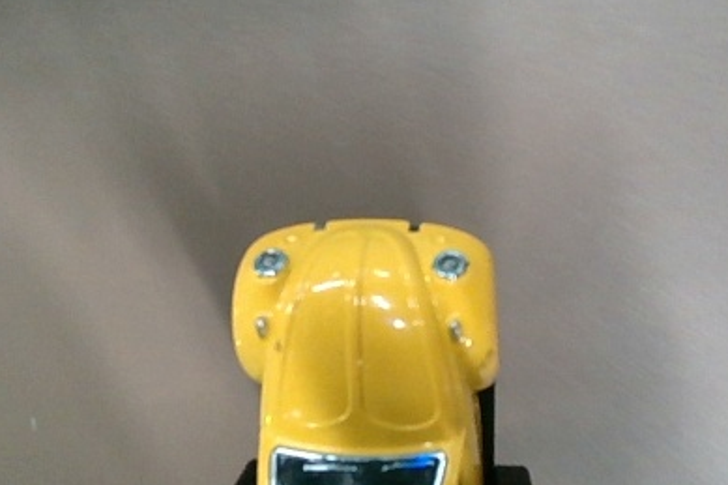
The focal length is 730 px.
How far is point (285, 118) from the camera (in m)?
0.184
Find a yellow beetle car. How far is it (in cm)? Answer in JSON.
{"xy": [362, 317], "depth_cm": 12.2}
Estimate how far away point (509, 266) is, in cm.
19.2
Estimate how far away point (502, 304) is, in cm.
19.6
